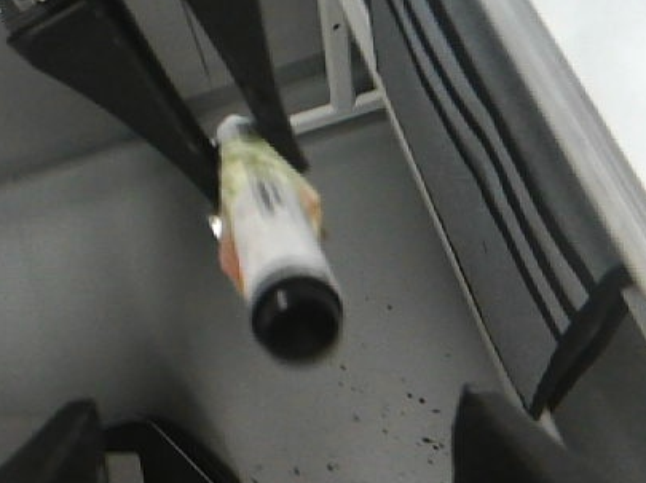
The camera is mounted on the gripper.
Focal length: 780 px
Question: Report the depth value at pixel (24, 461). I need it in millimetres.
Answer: Estimated at 91 millimetres.

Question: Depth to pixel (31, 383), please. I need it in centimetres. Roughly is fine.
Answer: It's about 115 centimetres away.

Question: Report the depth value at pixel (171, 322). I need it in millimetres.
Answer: Estimated at 1176 millimetres.

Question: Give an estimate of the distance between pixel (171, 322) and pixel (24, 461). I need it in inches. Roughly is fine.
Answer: Somewhere around 44 inches.

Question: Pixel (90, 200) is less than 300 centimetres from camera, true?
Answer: Yes.

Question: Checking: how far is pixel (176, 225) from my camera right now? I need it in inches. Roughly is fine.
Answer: It's 49 inches away.

